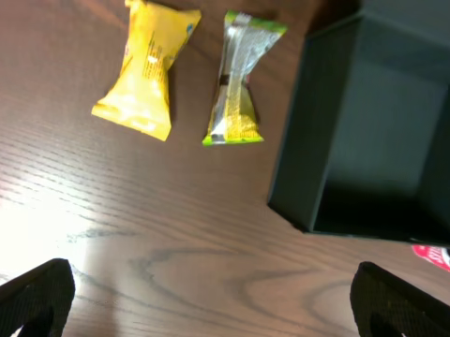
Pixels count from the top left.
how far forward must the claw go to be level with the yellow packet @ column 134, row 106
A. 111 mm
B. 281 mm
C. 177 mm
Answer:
C. 177 mm
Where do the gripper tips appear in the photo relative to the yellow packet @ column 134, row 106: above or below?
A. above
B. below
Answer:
B. below
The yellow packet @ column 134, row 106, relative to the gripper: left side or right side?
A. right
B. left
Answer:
B. left
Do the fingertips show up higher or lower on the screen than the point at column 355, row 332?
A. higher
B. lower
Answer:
A. higher
